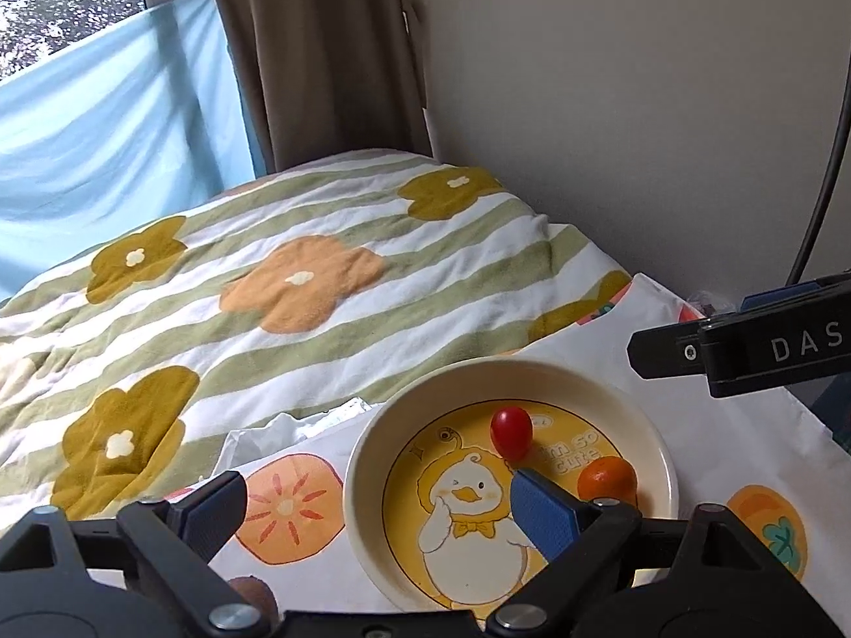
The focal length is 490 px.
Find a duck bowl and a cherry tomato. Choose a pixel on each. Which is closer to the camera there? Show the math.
Duck bowl: at (656, 438), depth ≈ 27.0 cm
Cherry tomato: at (511, 432), depth ≈ 30.3 cm
Depths: 27.0 < 30.3
Closer to the camera: duck bowl
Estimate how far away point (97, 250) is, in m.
1.088
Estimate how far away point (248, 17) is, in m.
1.062
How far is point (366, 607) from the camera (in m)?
0.261
